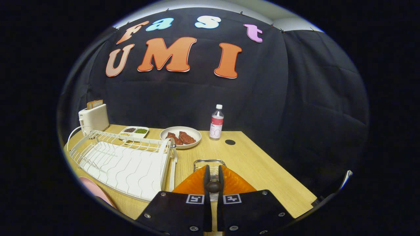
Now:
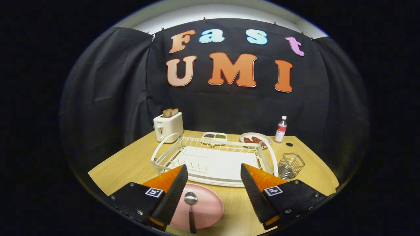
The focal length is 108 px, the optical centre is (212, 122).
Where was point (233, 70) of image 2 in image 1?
[166, 54]
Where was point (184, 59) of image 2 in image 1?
[124, 48]
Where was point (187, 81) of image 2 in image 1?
[120, 70]
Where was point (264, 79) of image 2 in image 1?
[201, 63]
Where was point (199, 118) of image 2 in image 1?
[127, 111]
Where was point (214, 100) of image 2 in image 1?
[141, 89]
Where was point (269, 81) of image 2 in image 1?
[208, 65]
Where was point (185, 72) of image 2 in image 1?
[120, 61]
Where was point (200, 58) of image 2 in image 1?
[138, 45]
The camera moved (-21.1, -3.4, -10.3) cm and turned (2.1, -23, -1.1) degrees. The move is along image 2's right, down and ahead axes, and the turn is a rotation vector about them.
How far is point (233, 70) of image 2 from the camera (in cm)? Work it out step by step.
In image 1: (166, 54)
Lens distortion: too large to triangulate
Estimated depth ≈ 68.5 cm
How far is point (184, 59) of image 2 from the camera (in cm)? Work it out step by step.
In image 1: (124, 48)
Lens distortion: too large to triangulate
Estimated depth ≈ 72.0 cm
